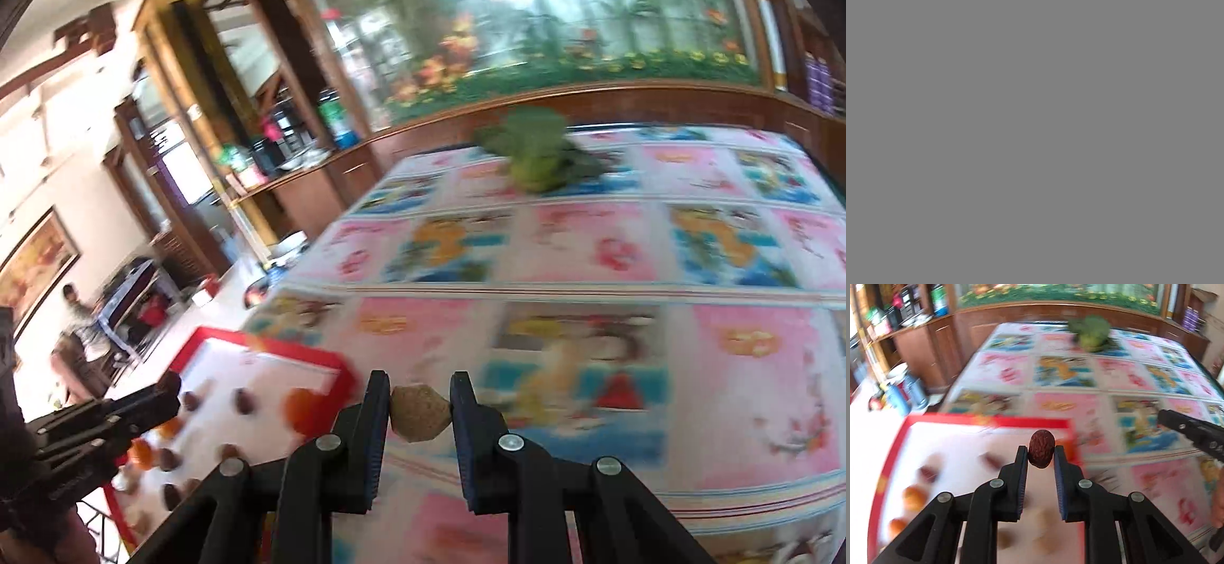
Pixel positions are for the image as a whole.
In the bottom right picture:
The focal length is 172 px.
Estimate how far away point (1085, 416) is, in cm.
28.0
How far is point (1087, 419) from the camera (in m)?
0.276
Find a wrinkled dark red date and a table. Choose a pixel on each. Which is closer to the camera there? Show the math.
Wrinkled dark red date: pixel (1042, 449), depth ≈ 11.9 cm
Table: pixel (1139, 369), depth ≈ 38.9 cm
Comparison: 11.9 < 38.9
Closer: wrinkled dark red date
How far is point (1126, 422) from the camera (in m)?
0.269
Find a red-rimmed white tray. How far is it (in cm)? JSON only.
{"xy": [985, 421], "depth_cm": 23.4}
